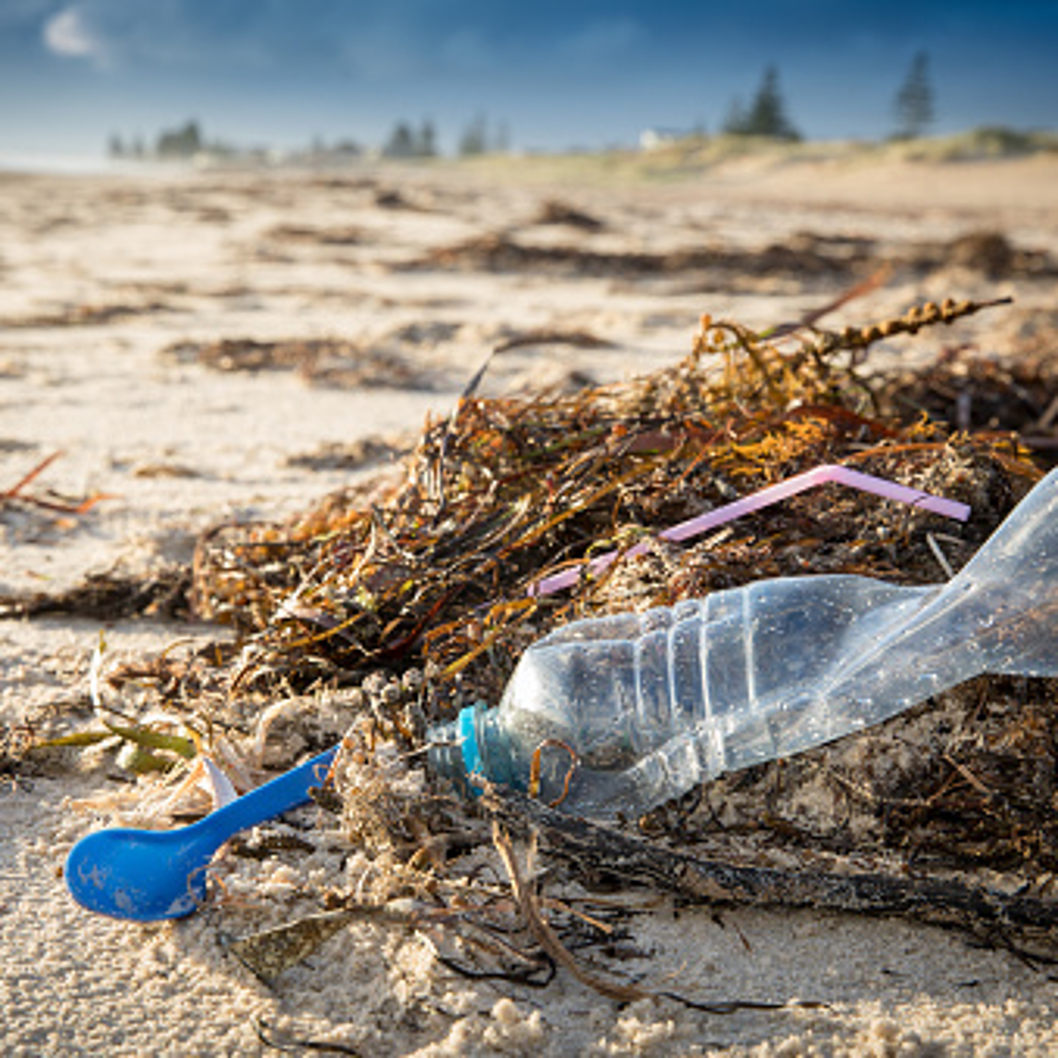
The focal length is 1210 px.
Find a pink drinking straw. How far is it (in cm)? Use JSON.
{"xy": [756, 507], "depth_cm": 39.3}
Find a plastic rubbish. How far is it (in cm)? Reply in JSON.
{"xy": [825, 656], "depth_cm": 34.5}
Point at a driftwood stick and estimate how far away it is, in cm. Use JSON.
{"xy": [862, 894], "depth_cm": 31.5}
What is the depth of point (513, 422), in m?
0.468
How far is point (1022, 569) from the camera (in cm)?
33.5
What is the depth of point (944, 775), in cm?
33.3
